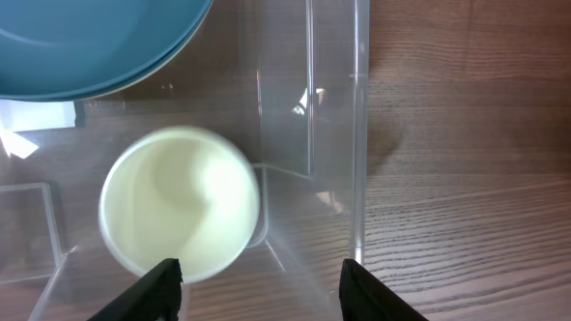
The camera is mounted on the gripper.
The left/right displacement of the container at pixel (x=265, y=83) relative to the tool tip is 0.3 centimeters to the right.
The approach-axis offset between the TCP and the container at pixel (x=265, y=83) is 19.5 centimeters.
For the arm to point straight at the container at pixel (x=265, y=83), its up/down shift in the gripper's own frame is 1.6 centimeters up.
